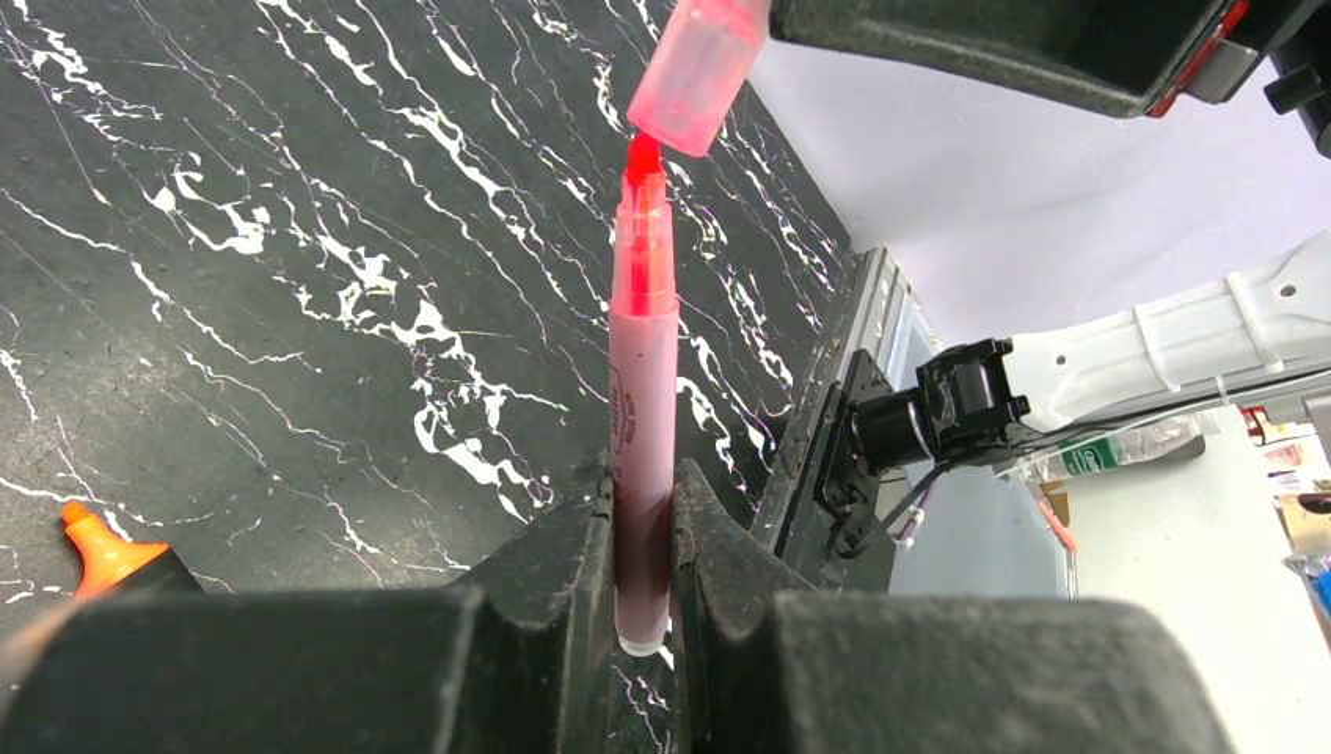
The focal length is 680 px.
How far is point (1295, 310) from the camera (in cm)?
37.7
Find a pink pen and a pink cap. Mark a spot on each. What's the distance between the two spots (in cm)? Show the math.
Pink pen: pixel (644, 305), depth ≈ 9.4 cm
Pink cap: pixel (713, 38), depth ≈ 8.3 cm
Gap in the image plane ≈ 3.3 cm
Depth gap = 9.4 - 8.3 = 1.1 cm
Total distance = √(gap in the image plane² + depth gap²) = √(3.3² + 1.1²) = 3.5 cm
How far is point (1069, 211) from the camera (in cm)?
68.6
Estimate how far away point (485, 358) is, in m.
0.34
